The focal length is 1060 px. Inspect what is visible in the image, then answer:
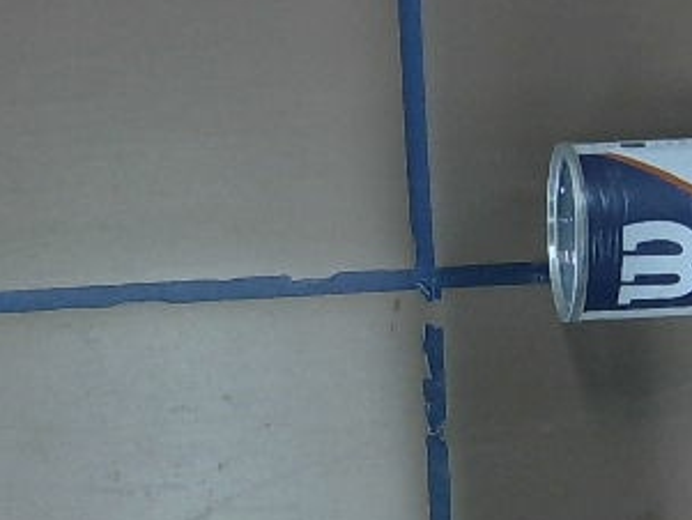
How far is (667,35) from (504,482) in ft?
0.713

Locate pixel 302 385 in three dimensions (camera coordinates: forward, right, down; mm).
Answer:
(495, -20, 58)

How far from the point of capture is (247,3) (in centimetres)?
47.9

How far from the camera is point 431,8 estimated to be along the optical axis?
0.477 meters

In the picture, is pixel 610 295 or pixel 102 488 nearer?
pixel 610 295

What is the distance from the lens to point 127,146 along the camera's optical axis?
487 mm

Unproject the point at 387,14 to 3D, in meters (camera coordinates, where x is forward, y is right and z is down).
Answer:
(0.478, 0.019, -0.110)

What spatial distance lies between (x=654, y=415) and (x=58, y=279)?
28.3 cm

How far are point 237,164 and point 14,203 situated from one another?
0.341 ft

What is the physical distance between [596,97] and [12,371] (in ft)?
0.974

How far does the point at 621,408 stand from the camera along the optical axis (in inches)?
19.33

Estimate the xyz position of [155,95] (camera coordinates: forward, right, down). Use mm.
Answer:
(485, -86, -74)

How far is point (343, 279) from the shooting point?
0.490 m

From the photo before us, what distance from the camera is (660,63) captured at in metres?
0.476

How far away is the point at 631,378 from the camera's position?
49.0cm

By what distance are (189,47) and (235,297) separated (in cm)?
11.5

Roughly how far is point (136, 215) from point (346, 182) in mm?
97

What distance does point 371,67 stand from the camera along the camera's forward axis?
18.90 inches

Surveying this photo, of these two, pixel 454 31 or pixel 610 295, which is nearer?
pixel 610 295

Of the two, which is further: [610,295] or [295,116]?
[295,116]

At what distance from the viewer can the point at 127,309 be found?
0.495m
